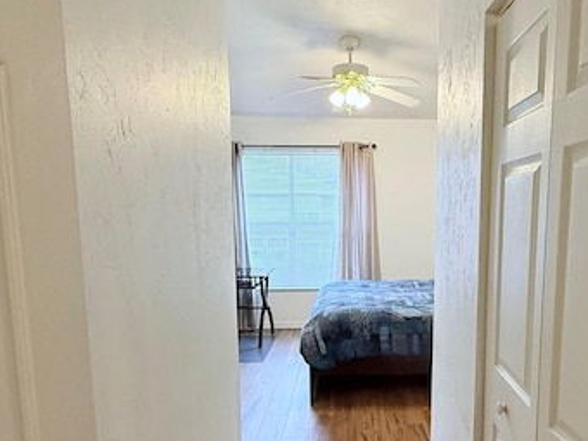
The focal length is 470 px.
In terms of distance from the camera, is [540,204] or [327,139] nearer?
[540,204]

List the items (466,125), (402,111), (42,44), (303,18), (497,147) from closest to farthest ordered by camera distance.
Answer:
(42,44) → (497,147) → (466,125) → (303,18) → (402,111)

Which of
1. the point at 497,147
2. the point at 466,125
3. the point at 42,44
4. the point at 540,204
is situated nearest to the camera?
the point at 42,44

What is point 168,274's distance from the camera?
1.42 m

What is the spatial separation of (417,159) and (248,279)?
2411 millimetres

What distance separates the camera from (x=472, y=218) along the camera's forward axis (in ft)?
5.07

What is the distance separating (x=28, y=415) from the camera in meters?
0.57

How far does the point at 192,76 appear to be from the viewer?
1713 millimetres

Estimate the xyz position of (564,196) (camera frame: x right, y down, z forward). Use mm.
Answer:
(571, -52, 924)

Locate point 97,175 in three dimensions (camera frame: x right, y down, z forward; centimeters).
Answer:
(-38, -8, 105)

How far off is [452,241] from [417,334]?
1.66 m

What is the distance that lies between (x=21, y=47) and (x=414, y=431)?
9.73ft

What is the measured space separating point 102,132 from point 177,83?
0.52m

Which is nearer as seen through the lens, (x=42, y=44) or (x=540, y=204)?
(x=42, y=44)

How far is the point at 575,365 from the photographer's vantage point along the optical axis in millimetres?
849

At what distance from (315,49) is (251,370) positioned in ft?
8.88

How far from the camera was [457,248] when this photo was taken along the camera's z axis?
1762 millimetres

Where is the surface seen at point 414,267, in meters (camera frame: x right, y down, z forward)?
(1.48, 0.57, 5.56)

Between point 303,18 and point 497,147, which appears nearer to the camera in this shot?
point 497,147

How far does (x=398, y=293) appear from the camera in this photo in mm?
4106

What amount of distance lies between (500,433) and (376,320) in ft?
6.84

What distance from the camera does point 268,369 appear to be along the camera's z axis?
426 cm

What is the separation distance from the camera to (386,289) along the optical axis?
429cm
